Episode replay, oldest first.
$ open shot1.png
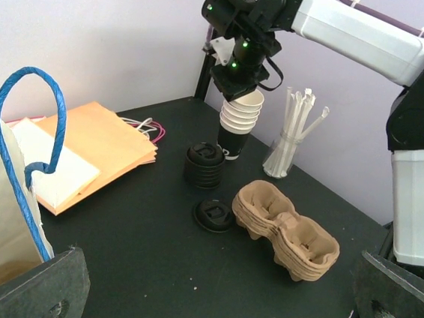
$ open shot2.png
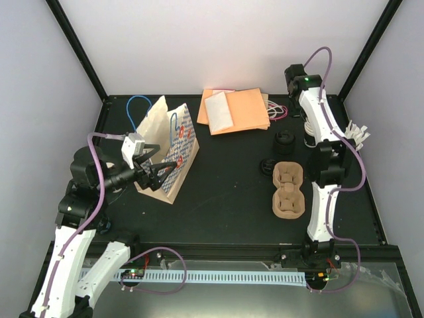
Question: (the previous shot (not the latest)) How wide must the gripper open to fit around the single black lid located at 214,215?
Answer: 75 mm

